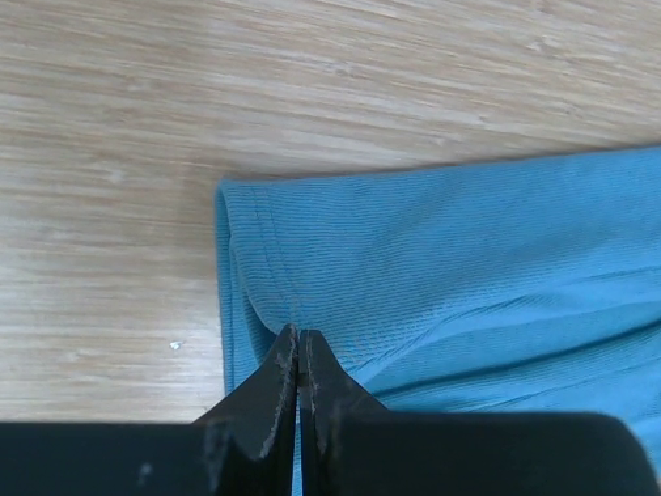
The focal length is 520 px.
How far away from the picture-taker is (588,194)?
0.239 meters

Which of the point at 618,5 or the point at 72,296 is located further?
the point at 618,5

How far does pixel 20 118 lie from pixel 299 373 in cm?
14.4

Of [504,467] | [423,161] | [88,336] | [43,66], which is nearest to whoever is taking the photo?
[504,467]

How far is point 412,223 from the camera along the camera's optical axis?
0.692 ft

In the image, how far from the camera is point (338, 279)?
7.69 inches

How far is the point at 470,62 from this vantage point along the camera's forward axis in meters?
0.222

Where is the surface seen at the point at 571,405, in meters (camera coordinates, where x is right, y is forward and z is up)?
(0.125, 0.265, -0.081)

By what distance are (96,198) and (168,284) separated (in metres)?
0.043

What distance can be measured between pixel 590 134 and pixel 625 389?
13.7 centimetres

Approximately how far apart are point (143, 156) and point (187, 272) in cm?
4.8

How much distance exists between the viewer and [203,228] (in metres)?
0.204

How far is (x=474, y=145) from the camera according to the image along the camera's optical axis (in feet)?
0.757

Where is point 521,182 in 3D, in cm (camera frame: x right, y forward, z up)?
(8.4, 23.2, 2.9)

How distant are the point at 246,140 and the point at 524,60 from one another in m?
0.126

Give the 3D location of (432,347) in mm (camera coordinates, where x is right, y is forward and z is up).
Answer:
(46, 230, -45)

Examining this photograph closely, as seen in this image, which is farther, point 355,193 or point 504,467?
point 355,193

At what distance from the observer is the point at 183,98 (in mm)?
192

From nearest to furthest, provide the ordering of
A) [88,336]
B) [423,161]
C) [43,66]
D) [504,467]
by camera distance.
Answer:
[504,467] < [43,66] < [88,336] < [423,161]

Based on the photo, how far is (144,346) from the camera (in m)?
0.206

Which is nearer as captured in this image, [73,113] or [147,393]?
[73,113]

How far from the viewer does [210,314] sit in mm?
212

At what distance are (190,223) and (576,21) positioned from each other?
0.620 ft
